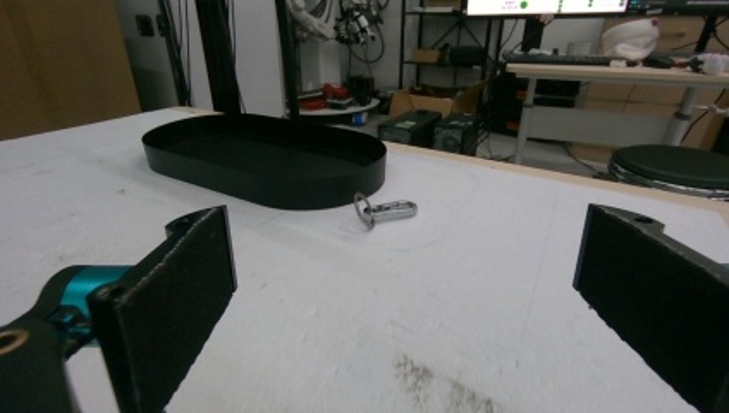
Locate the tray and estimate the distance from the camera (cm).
(265, 159), 43 cm
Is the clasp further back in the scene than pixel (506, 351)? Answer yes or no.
Yes.
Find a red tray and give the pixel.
I don't see any red tray in this image.
